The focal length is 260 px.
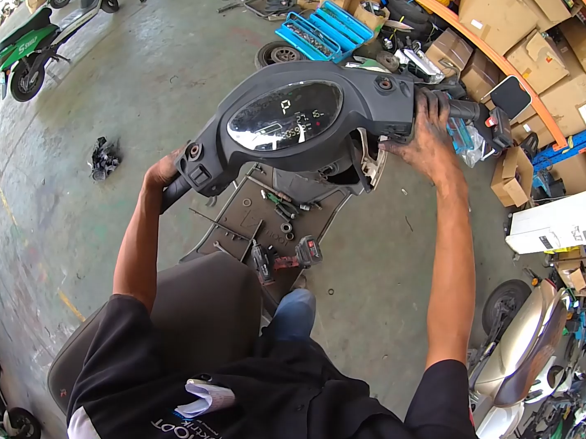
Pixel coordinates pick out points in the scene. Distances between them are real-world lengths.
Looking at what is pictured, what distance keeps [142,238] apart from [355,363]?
1.508m

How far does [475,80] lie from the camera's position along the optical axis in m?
1.860

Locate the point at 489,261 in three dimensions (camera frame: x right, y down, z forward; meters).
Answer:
(1.804, 0.391, 1.792)

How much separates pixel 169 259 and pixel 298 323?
1.065 m

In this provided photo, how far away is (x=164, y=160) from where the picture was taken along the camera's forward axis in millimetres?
445

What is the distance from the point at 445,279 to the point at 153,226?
505 mm

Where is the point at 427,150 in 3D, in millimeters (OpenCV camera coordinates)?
(202, -104, 335)

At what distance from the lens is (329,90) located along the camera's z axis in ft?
1.187

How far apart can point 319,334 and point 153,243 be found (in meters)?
1.269

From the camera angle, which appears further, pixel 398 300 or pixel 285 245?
pixel 398 300

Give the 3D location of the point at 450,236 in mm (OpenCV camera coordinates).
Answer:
(232, 26, 323)

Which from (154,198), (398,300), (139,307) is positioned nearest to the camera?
(139,307)

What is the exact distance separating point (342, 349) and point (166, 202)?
4.606 ft

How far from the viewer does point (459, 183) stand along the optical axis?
0.315 metres

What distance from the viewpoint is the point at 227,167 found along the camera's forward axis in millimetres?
432

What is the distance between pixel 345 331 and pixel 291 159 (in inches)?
52.16

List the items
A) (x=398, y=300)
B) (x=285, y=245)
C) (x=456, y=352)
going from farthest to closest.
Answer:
(x=398, y=300) → (x=285, y=245) → (x=456, y=352)

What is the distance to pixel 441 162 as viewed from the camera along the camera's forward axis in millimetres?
323

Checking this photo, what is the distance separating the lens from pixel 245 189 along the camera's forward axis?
1070 millimetres

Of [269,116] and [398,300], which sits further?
[398,300]

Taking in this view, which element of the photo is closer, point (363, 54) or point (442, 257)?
point (442, 257)

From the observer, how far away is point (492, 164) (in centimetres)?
196.7

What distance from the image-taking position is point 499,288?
1630mm
